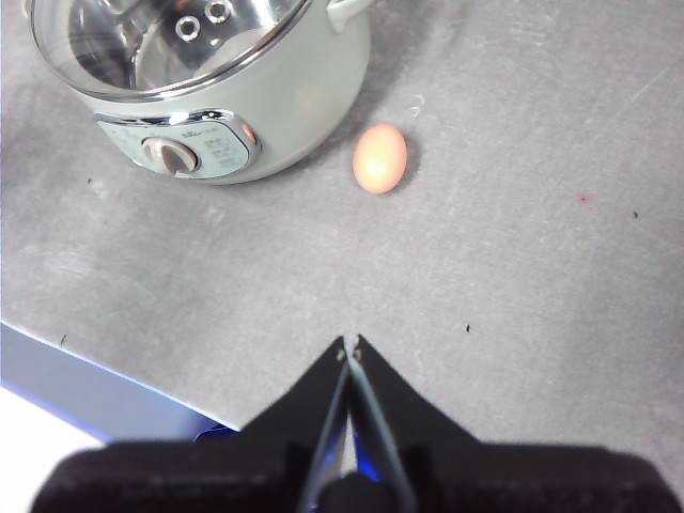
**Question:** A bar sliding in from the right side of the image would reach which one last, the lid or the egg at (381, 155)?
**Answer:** The lid.

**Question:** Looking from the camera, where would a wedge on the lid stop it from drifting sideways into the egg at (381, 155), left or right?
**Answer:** Right.

